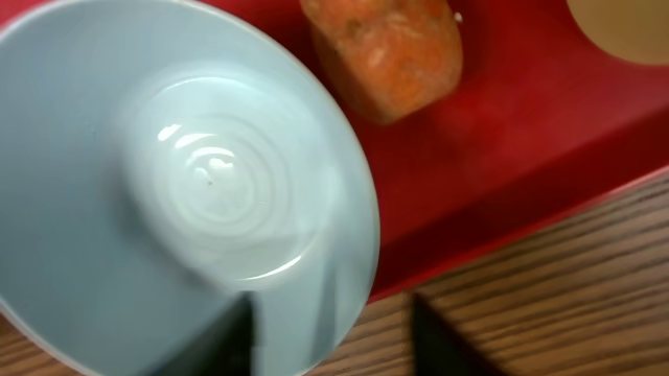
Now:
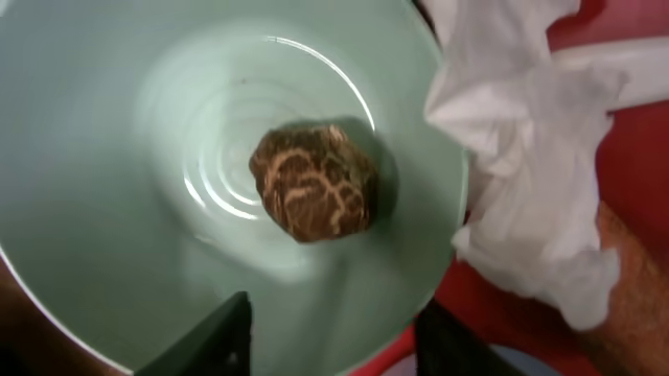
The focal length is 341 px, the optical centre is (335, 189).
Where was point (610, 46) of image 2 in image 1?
out of view
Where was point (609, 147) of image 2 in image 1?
out of view
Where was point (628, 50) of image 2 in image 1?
out of view
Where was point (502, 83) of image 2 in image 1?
out of view
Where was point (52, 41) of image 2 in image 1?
out of view
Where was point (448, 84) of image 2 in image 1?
out of view
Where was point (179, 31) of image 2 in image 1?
out of view
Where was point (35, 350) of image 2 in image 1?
out of view
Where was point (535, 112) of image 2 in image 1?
out of view
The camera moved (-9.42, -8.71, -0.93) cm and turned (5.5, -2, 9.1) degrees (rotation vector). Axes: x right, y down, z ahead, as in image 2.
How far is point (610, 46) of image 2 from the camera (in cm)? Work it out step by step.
Match in image 1: out of view, so can't triangulate
Depth: about 10.5 cm
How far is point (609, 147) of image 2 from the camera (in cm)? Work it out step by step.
Match in image 1: out of view, so can't triangulate
Depth: about 11.8 cm
